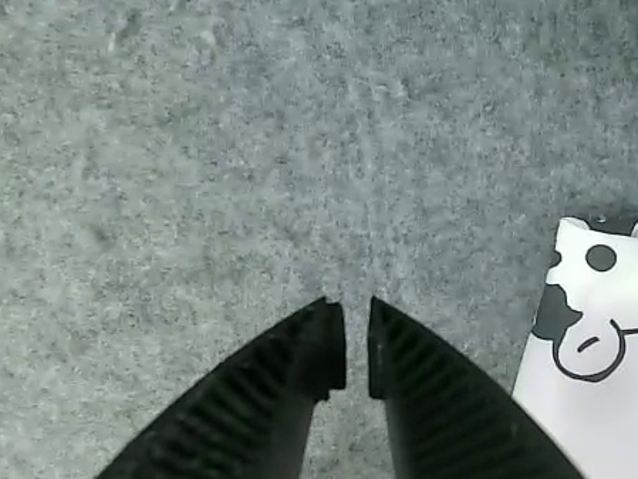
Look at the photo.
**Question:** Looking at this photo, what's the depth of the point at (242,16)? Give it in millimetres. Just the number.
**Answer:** 231

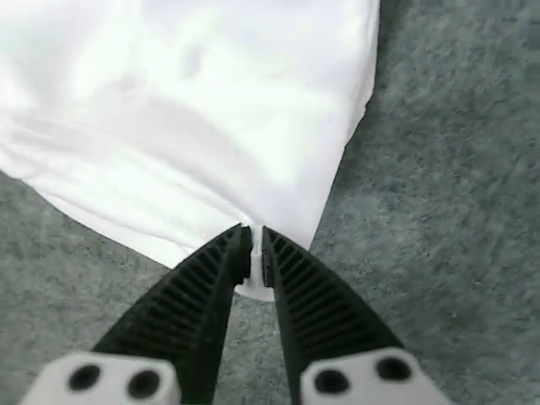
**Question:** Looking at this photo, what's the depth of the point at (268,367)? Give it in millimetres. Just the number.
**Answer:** 214

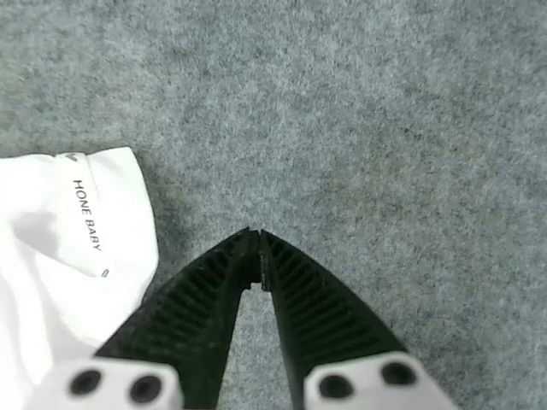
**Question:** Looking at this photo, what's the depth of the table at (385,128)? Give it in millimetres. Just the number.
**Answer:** 176

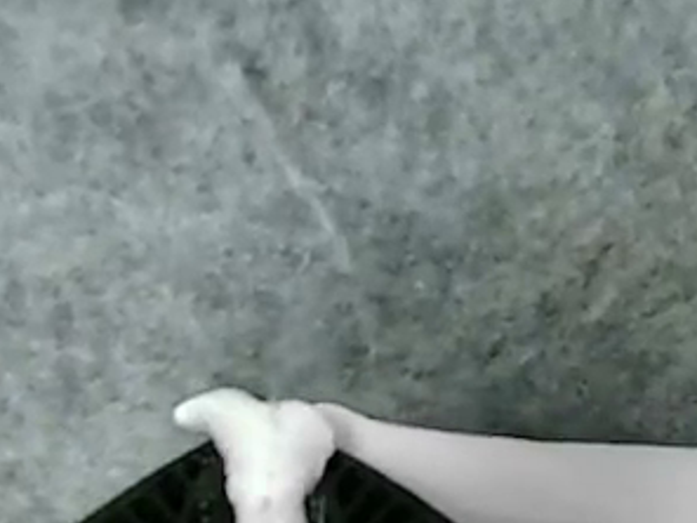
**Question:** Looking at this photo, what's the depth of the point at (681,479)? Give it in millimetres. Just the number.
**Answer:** 124

